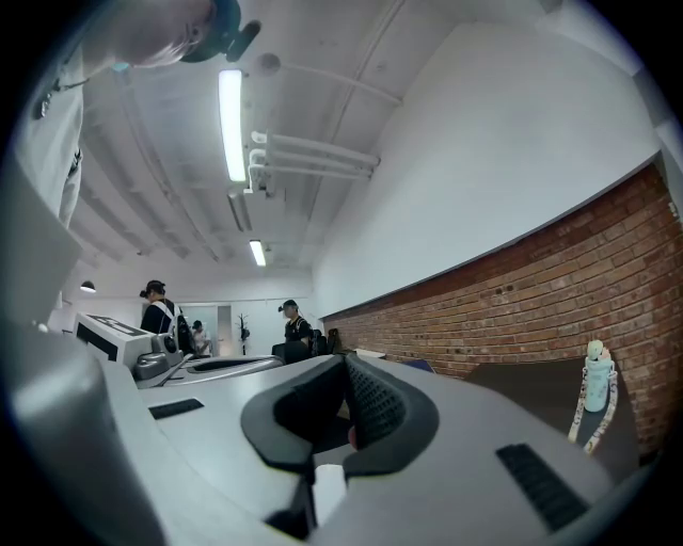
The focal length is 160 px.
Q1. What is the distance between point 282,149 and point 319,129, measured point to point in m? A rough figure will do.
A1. 0.5

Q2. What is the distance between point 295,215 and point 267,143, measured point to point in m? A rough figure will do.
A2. 2.0

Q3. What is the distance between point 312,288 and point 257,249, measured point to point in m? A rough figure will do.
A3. 2.4

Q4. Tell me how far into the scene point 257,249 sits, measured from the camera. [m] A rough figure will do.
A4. 3.3

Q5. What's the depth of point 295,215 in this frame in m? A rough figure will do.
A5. 3.2

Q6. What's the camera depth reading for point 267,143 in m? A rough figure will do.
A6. 1.2

